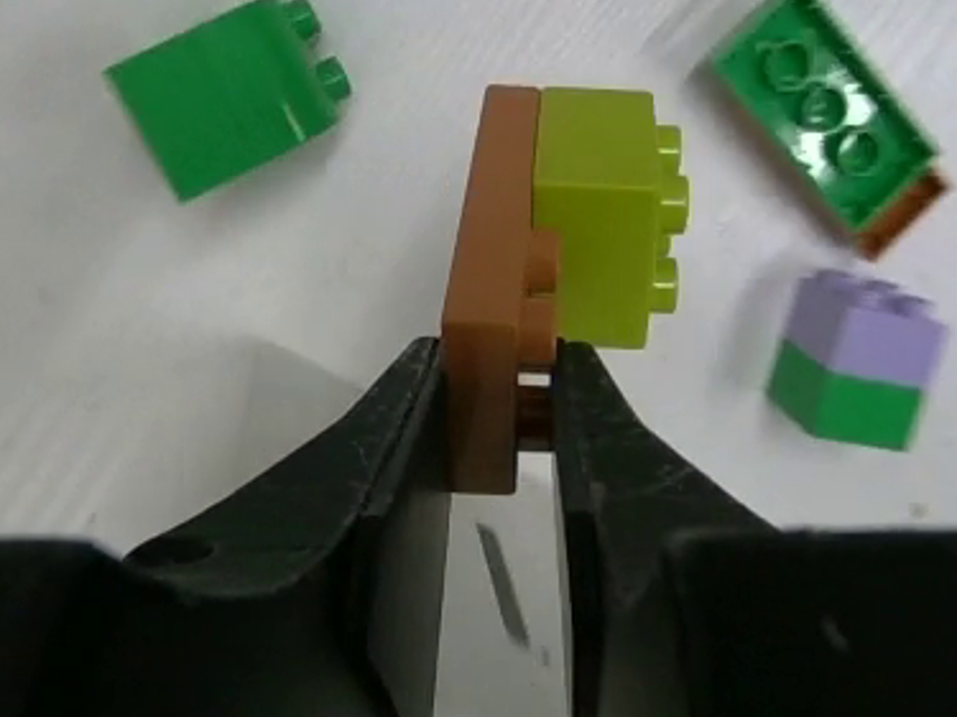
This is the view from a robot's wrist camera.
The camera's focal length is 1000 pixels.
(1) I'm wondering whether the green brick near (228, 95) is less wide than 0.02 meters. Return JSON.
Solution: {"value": false}
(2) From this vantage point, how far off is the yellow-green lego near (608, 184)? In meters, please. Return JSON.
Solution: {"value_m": 0.146}
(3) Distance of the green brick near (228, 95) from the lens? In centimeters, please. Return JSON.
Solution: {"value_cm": 20.8}
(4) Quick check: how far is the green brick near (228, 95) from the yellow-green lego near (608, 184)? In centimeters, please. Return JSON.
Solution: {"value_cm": 10.0}
